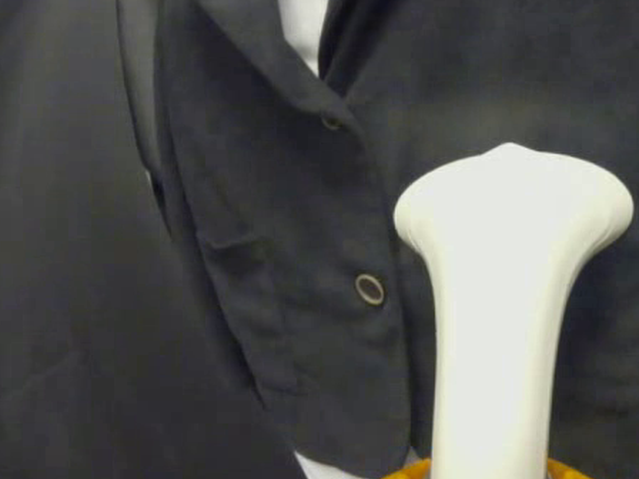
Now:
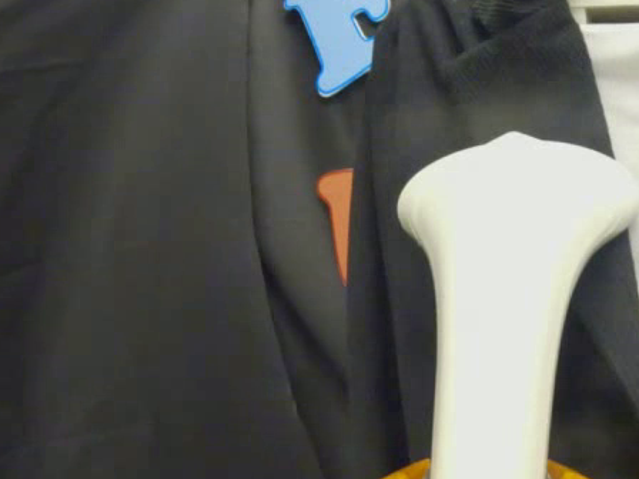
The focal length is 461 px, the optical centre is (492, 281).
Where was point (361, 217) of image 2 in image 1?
[158, 71]
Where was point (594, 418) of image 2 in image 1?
[282, 139]
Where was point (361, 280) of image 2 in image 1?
[160, 112]
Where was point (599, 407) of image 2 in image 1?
[282, 128]
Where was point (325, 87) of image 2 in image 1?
hidden
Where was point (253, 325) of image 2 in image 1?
[152, 239]
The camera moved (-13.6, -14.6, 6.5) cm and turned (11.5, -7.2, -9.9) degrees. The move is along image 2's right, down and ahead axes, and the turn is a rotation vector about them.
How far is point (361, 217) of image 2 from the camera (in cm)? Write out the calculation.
Match in image 1: (158, 71)
Lens distortion: too large to triangulate
Depth by eye: about 29.1 cm
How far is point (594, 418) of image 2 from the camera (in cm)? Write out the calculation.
Match in image 1: (282, 139)
Lens distortion: too large to triangulate
Depth by eye: about 22.2 cm
